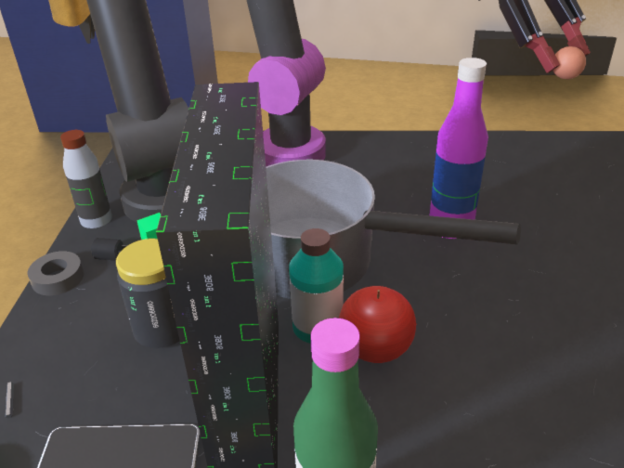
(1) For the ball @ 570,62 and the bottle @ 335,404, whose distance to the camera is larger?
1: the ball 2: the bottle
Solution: 1: the ball
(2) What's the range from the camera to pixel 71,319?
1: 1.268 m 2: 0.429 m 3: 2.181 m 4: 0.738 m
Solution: 4: 0.738 m
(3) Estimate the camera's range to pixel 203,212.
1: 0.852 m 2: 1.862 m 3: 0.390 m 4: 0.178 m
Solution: 3: 0.390 m
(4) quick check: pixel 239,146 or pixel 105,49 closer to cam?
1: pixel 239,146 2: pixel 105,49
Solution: 1: pixel 239,146
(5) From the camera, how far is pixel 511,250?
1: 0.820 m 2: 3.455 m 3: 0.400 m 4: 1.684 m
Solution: 1: 0.820 m
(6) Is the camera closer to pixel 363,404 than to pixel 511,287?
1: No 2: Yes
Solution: 2: Yes
